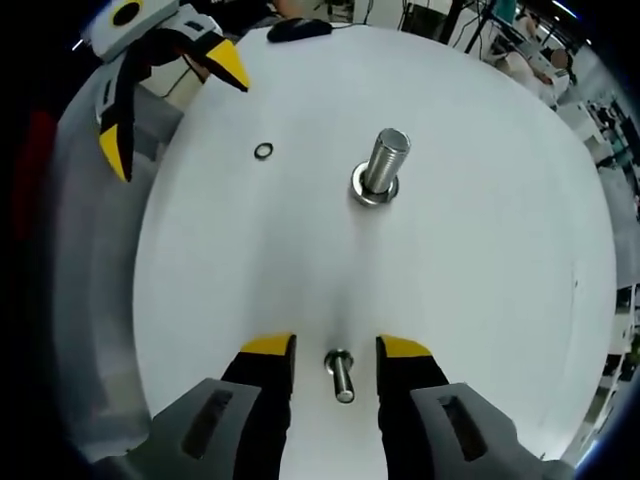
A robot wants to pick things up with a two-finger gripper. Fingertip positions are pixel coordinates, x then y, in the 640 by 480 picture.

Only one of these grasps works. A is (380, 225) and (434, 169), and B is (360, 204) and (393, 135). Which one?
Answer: B

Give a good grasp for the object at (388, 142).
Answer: [[352, 157], [410, 183]]

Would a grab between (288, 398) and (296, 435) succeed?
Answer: No

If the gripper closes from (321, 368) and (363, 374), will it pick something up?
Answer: Yes

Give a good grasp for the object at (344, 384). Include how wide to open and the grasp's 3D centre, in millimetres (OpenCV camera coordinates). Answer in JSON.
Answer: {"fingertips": [[308, 373], [373, 374]], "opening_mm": 40, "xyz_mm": [9, 79, 111]}

